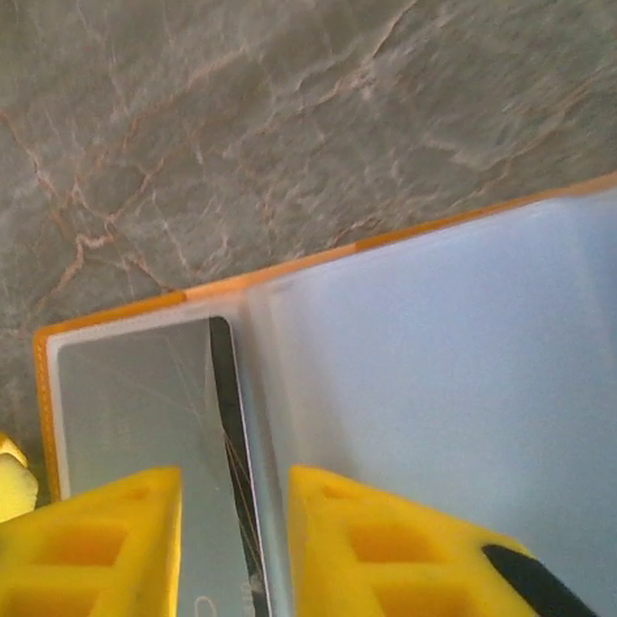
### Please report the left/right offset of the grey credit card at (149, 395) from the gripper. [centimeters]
2.1 cm left

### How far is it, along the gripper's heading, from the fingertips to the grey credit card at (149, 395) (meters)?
0.030 m

